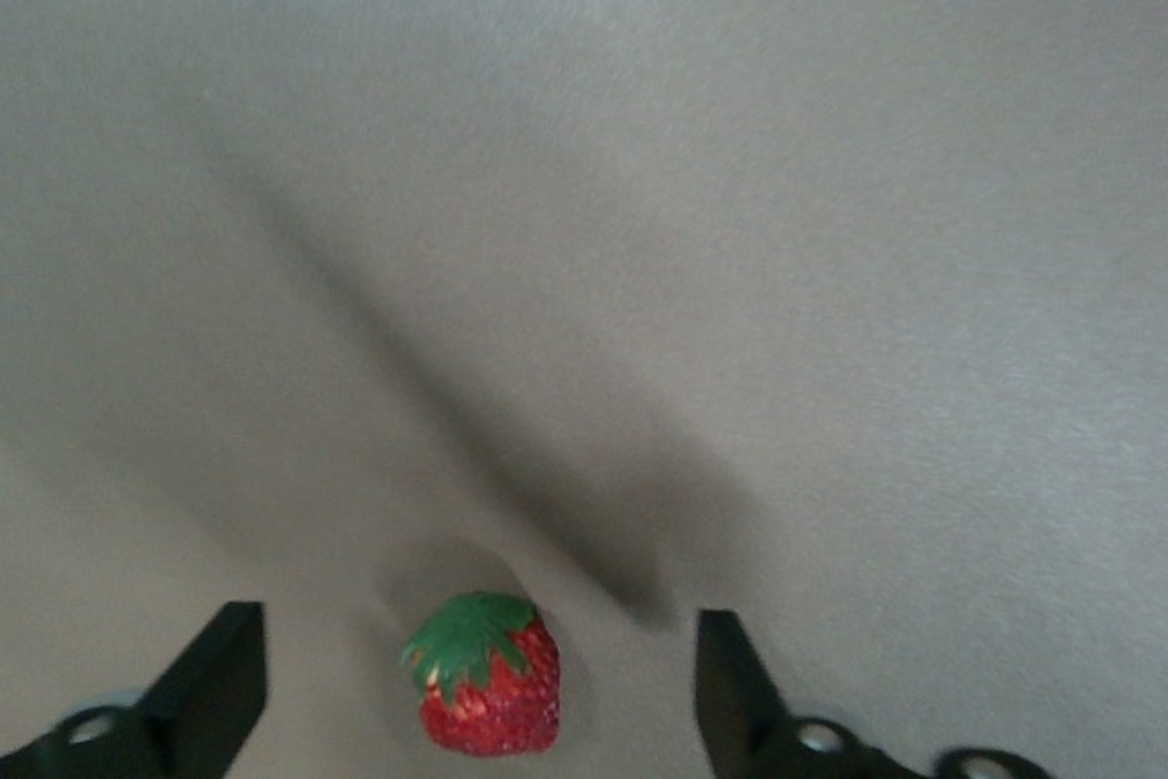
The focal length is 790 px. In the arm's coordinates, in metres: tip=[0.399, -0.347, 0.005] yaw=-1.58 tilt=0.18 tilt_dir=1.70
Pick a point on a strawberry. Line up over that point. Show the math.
Strawberry: pixel (481, 657)
Where the gripper would land: (481, 658)
Offset right in the picture ≈ 0.001 m
Offset up in the picture ≈ 0.002 m
Picture right, in the arm's axes = (cos(yaw), sin(yaw)) = (cos(-1.58), sin(-1.58)) = (-0.009, -1.000)
Picture up, in the arm's axes = (-sin(yaw), cos(yaw)) = (1.000, -0.009)
Move = offset right * picture right + offset up * picture up = 0.001 * (-0.009, -1.000) + 0.002 * (1.000, -0.009) = (0.002, -0.001) m
Target = tip + move = (0.399, -0.347) + (0.002, -0.001) = (0.401, -0.348) m
Length of the move = sqrt(0.002^2 + (-0.001)^2) = 0.002 m
Lined up already (within 0.02 m)? 0.002 < 0.02, so yes
